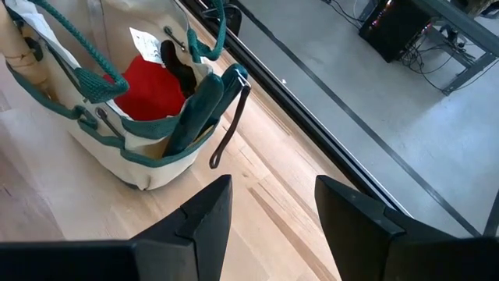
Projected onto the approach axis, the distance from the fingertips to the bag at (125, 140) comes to 8.0 cm.
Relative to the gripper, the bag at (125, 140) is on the left.
